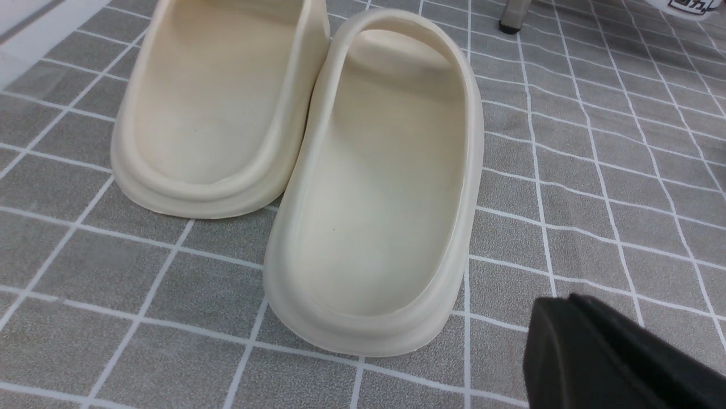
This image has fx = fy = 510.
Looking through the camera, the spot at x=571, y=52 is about 19 inches away.
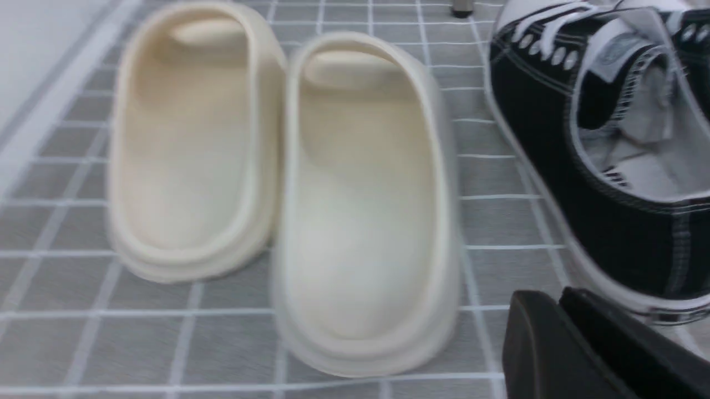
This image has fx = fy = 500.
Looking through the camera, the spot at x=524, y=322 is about 4 inches away.
